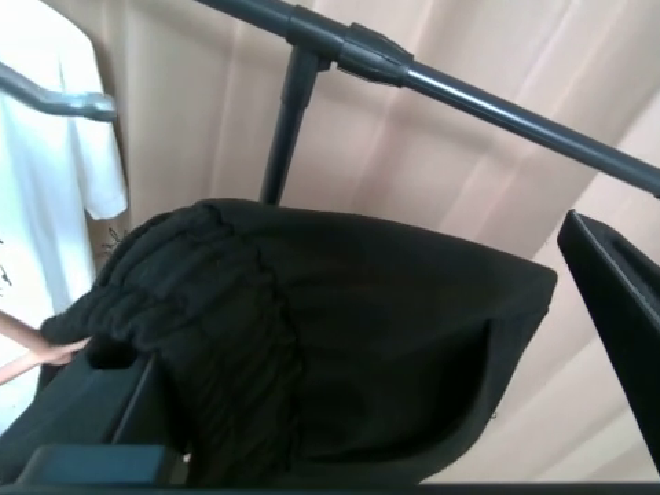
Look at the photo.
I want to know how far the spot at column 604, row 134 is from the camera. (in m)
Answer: roughly 0.529 metres
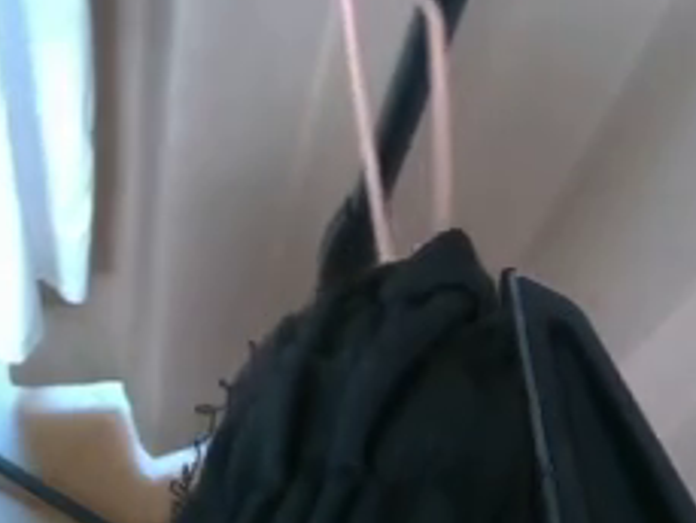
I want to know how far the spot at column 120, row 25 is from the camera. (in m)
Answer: roughly 0.789 metres
